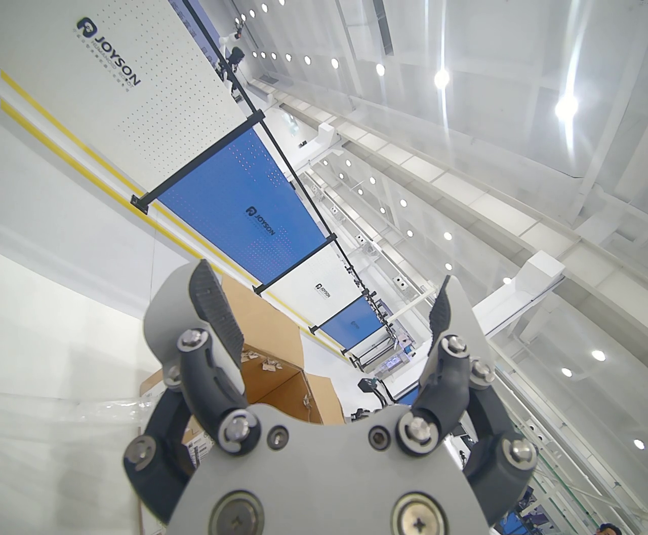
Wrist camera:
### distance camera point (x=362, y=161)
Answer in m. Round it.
The camera is 12.19 m from point (x=362, y=161).

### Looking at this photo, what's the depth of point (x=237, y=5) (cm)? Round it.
It's roughly 1048 cm from the lens.

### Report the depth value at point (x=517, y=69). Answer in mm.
The depth is 5419 mm.

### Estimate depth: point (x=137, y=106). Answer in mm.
Its depth is about 1486 mm.

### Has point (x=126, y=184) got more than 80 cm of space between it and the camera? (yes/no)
yes

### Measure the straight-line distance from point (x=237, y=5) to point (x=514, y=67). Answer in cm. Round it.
Somewhere around 1268 cm.

